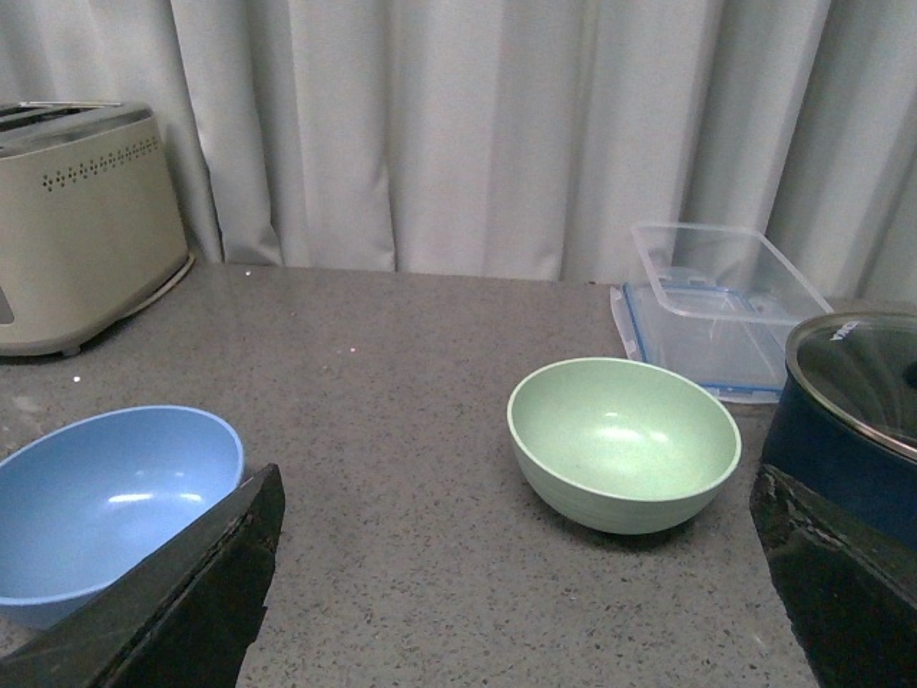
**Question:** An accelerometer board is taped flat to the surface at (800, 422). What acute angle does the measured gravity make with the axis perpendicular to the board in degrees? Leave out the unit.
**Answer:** 85

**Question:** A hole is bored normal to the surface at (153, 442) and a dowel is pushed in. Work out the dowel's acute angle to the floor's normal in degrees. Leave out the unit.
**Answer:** 71

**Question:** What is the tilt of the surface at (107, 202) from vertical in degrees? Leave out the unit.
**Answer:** 1

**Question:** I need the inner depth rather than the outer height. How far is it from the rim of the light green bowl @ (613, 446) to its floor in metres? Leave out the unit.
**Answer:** 0.05

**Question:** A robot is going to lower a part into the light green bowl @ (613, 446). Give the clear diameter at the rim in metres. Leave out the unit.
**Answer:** 0.13

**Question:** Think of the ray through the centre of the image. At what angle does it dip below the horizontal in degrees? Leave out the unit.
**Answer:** 30

